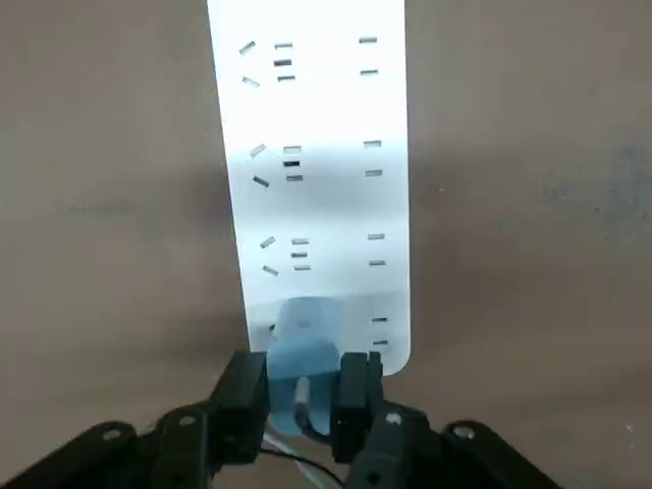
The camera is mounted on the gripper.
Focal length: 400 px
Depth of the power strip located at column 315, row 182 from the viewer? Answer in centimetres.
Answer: 17.7
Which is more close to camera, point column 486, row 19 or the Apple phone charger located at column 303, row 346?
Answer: Apple phone charger located at column 303, row 346
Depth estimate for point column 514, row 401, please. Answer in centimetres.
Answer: 23.3
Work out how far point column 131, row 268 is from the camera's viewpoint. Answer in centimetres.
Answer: 20.8
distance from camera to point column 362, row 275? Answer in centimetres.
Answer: 18.7
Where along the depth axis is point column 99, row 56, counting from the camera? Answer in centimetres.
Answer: 18.1
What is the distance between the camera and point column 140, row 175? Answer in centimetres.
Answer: 19.6
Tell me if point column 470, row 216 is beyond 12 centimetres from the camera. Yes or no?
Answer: yes
